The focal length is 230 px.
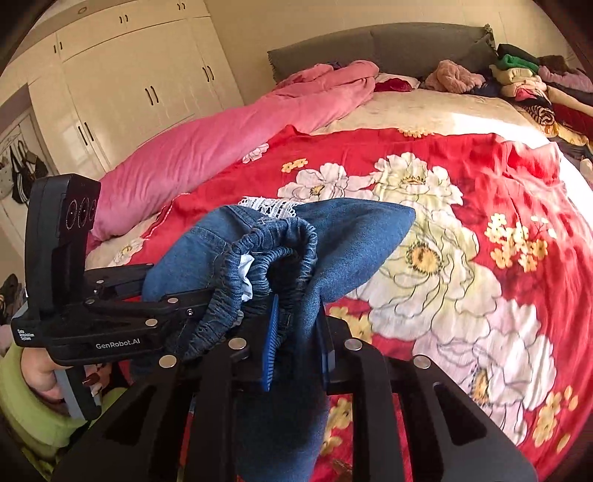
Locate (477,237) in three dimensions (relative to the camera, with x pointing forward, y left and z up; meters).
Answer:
(0.199, -0.210, 0.007)

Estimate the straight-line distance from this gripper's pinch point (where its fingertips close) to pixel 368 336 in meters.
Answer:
0.08

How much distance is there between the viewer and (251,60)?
2.01 m

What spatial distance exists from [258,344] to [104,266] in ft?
1.95

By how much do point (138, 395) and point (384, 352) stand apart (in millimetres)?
159

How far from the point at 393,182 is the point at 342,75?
1.24 meters

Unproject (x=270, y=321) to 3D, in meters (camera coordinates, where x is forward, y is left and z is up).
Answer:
(0.092, 0.010, -0.033)

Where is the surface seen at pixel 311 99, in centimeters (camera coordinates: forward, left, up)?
(74.1, -6.5, 54.9)

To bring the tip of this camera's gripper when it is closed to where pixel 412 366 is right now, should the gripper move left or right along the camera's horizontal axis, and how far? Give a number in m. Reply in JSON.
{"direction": "right", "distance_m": 0.040}

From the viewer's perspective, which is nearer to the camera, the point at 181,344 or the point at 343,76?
the point at 181,344

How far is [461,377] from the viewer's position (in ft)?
0.36

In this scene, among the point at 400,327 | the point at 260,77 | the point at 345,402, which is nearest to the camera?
the point at 345,402

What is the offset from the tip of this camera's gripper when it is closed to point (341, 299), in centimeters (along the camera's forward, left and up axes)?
(7.0, -4.2, -1.4)

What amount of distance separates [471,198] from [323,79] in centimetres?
120.2

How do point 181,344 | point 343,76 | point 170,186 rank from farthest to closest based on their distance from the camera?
point 343,76 > point 170,186 > point 181,344

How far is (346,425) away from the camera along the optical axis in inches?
4.59

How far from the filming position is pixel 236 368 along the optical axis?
0.07m

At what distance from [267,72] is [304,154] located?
241.9cm

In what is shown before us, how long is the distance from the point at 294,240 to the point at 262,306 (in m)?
0.04

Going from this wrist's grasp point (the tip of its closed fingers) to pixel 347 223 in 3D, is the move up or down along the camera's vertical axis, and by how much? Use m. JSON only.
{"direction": "up", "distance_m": 0.050}

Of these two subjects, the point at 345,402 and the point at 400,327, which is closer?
the point at 345,402

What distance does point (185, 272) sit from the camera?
0.534 ft

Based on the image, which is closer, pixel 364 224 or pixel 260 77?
pixel 364 224

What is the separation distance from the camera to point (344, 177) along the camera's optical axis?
35.0 cm

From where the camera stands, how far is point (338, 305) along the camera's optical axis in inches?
7.72

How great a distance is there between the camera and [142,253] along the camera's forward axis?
386 mm

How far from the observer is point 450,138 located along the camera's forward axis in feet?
1.00
